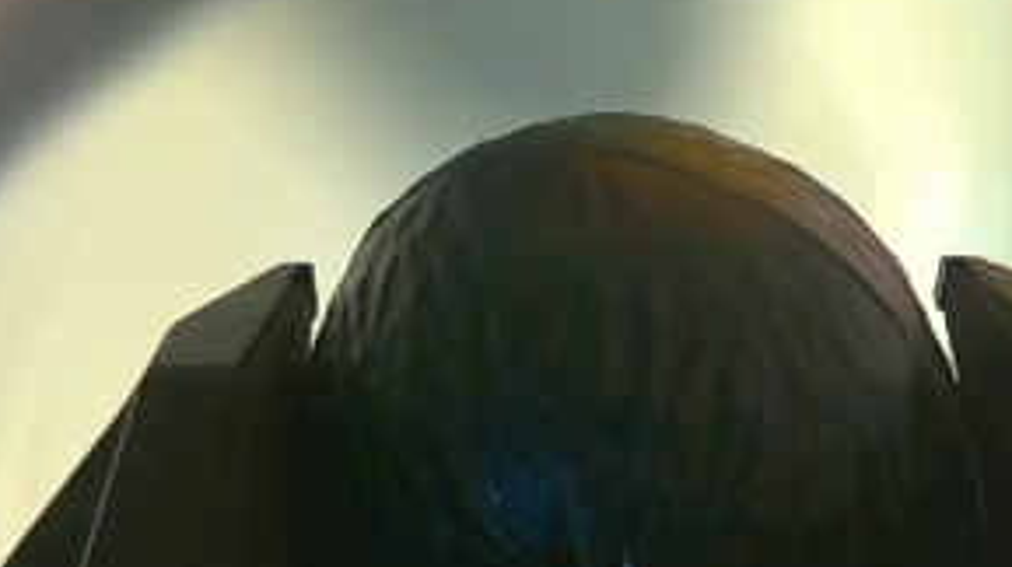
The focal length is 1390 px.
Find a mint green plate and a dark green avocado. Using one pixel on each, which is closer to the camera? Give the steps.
Mint green plate: at (117, 302), depth: about 17.0 cm
Dark green avocado: at (635, 509), depth: about 9.2 cm
Depths: 9.2 < 17.0
Answer: dark green avocado
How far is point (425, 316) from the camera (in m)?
0.100
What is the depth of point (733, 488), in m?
0.093
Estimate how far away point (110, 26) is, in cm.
15.3
